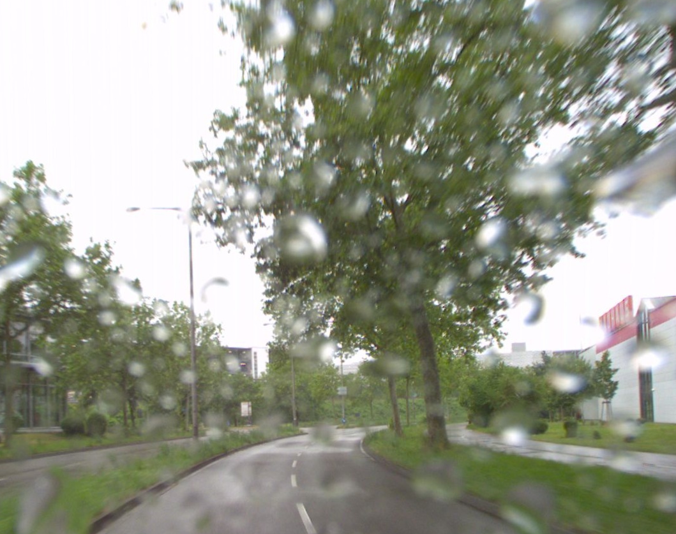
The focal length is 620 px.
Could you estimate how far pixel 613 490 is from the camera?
1031cm

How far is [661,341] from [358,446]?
105 feet

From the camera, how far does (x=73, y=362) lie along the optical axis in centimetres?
3726

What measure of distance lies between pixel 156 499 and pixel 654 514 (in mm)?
7816

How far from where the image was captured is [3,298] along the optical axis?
25.3 metres

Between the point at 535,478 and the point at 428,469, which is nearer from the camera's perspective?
the point at 535,478

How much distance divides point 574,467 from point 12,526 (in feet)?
36.9

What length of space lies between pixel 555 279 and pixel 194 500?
41.1 feet

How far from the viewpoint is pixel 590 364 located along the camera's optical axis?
179 ft

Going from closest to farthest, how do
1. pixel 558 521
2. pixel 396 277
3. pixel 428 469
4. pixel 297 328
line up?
pixel 558 521 < pixel 428 469 < pixel 396 277 < pixel 297 328

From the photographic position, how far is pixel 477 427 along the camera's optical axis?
49008mm

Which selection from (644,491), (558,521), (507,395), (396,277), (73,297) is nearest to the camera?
(558,521)

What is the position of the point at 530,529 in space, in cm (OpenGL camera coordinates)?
(258, -351, -843)

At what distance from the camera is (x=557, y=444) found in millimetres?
25835

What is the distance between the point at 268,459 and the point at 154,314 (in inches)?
884

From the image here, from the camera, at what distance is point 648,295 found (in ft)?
190

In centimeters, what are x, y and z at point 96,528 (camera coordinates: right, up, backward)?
(-325, -341, -746)

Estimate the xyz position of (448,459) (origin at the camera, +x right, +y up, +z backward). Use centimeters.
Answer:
(314, -548, -1812)

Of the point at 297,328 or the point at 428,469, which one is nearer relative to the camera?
the point at 428,469

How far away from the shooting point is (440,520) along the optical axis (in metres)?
9.02

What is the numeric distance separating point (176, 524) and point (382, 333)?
3055 centimetres

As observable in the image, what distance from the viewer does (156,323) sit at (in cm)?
4291

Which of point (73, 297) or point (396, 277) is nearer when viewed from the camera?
point (396, 277)
